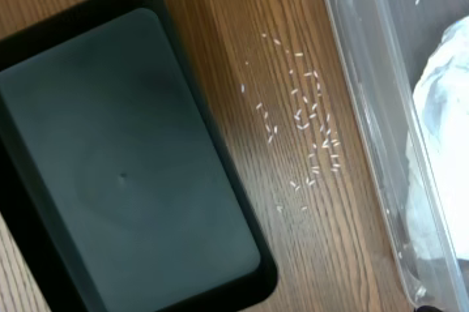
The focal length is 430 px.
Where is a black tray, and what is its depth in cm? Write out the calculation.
Location: (81, 118)
Edges: (9, 223), (217, 131)
Size in the image = sqrt((217 - 9)^2 + (223 - 131)^2) = 227 px
Actual size ≈ 19.4 cm
Distance = focal length * actual size / size in the image = 430 * 19.4 / 227 = 36.7 cm
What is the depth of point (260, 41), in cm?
35.4
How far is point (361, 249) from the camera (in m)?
0.380
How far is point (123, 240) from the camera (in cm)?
38.1
